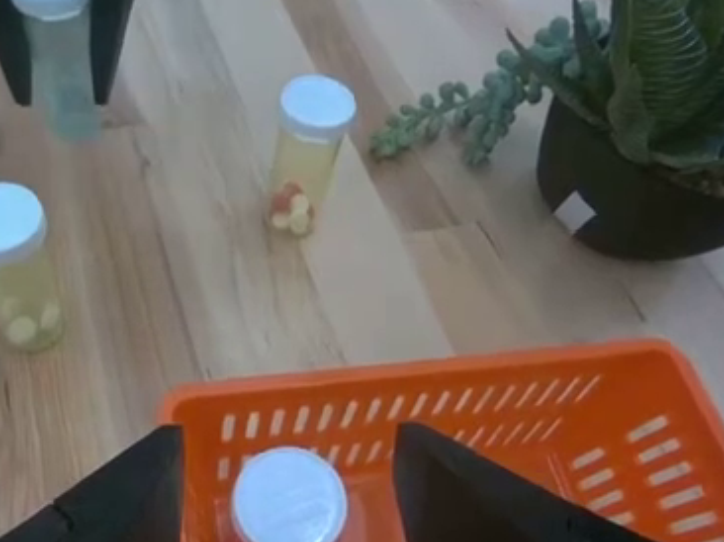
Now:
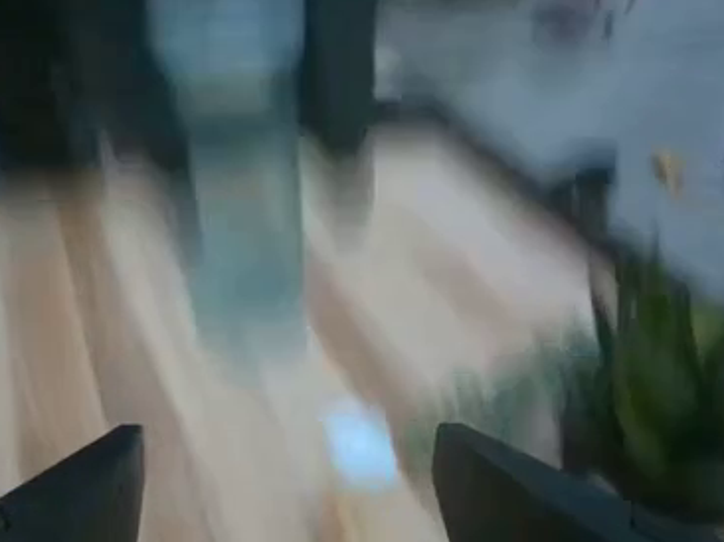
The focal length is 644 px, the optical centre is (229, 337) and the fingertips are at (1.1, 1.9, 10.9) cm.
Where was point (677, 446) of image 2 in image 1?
[668, 128]
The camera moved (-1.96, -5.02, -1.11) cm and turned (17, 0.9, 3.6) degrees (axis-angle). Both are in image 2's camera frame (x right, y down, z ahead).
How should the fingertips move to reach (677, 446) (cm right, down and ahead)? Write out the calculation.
Same point in image 1: (668, 128)
Lens distortion: small
With the camera's turn undone = (668, 128) rotated by (-17, -0.9, -3.6) degrees = (623, 302)
Shift in y = 302 - 446 = -144 px
Pixels from centre = 302 - 337 = -35 px
Depth = (focal length * move down - pixels from centre * move ahead) / shift = (644 * (-5.02) - (-35) * (-1.11)) / (-144) = (-3232.88 - 38.85) / (-144) = -3271.73 / (-144) = 22.7 cm
Right of the camera ≈ 16.0 cm
Down from the camera ≈ 3.9 cm
From the fingertips = (right, down, depth) - fingertips = (16.0, 3.9, 22.7) - (1.1, 1.9, 10.9) = (14.9, 2.0, 11.8) cm
Between the fingers? no
